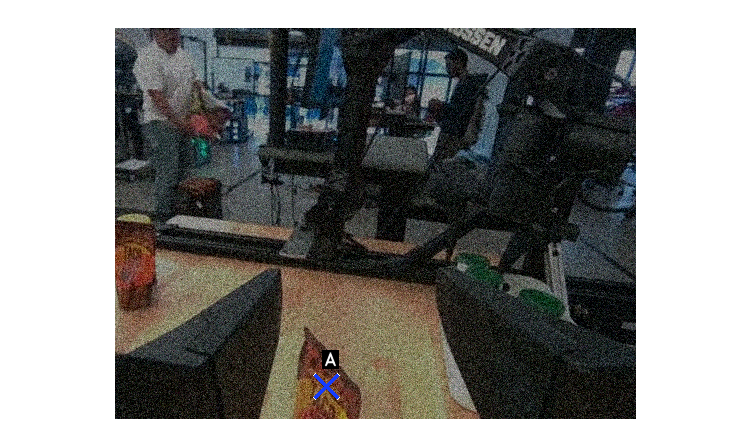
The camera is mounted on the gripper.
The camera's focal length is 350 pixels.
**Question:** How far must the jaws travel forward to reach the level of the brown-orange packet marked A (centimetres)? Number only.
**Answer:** 11.5

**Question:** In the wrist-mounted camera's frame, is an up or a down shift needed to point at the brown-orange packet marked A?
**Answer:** down

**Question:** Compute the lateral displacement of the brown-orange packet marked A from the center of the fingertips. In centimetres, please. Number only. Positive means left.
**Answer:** 0.8

